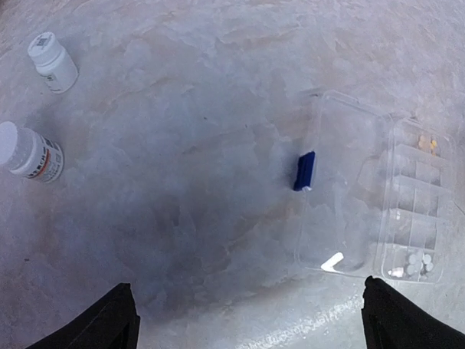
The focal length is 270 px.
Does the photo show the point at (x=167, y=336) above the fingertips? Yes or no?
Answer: No.
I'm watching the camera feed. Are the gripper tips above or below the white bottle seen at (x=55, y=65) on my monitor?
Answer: Below.
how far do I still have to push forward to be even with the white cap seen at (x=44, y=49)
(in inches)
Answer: 4.3 in.
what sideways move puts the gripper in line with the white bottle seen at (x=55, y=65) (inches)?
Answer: Left by 5.8 in.
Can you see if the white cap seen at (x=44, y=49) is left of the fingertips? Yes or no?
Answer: Yes.
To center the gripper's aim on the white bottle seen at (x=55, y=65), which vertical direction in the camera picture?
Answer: Up.
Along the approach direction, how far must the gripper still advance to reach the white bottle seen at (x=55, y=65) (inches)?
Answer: 4.7 in.
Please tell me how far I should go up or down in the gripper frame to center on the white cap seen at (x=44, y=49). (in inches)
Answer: Up by 3.9 in.
